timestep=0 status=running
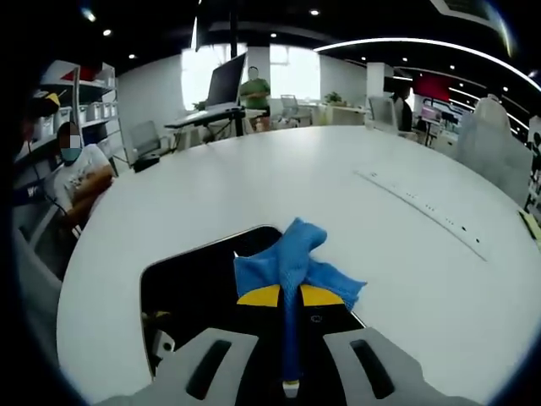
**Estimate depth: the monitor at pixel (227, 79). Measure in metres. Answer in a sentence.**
The camera is 0.597 meters from the monitor at pixel (227, 79).

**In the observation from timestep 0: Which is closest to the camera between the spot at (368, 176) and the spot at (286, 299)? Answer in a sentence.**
The spot at (286, 299) is nearer the lens.

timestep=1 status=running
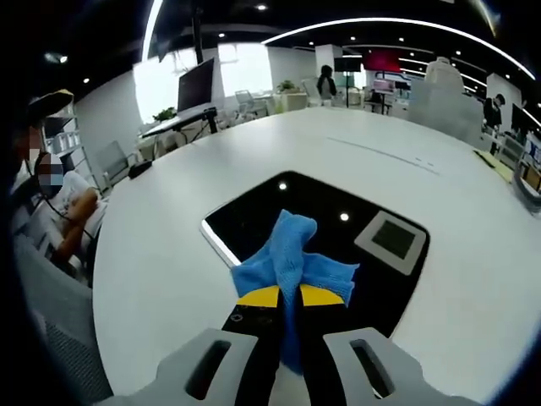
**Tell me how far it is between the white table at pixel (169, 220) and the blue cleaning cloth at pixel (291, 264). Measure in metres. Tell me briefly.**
About 0.207 meters apart.

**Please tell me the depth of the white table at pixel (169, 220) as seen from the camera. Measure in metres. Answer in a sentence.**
I'd estimate 0.225 meters.

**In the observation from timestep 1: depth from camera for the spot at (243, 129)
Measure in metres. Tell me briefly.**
About 0.612 meters.

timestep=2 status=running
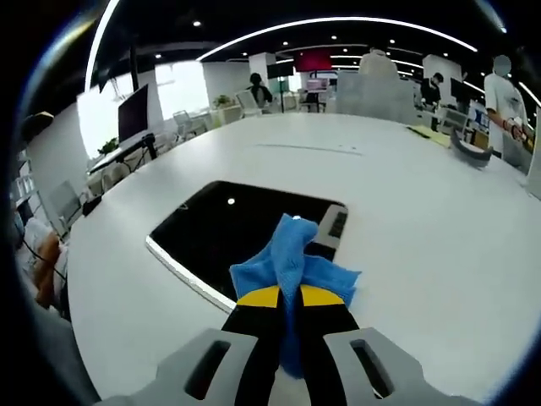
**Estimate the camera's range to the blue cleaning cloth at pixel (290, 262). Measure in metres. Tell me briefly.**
Roughly 0.114 meters.

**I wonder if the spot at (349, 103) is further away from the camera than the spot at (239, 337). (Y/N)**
Y

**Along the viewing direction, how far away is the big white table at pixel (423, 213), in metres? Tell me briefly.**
Somewhere near 0.182 meters.

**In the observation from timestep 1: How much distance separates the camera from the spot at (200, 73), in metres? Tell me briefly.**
About 0.580 meters.

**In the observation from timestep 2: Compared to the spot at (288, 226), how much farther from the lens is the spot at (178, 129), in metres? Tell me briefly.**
Looks like 3.141 meters.

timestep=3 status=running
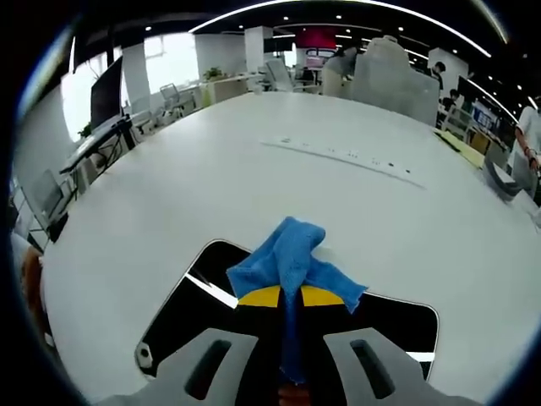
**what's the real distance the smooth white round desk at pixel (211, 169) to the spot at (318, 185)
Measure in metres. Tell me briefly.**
Around 0.164 meters, point to point.

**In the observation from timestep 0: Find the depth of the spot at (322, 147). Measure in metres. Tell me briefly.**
Looks like 0.457 meters.

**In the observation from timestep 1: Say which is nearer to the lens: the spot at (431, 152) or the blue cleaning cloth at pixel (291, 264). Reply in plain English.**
The blue cleaning cloth at pixel (291, 264), by the look of it.

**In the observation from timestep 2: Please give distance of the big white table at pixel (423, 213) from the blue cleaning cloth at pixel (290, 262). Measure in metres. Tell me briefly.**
~0.195 meters

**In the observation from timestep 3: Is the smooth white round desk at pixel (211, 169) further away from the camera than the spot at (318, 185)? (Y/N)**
Y

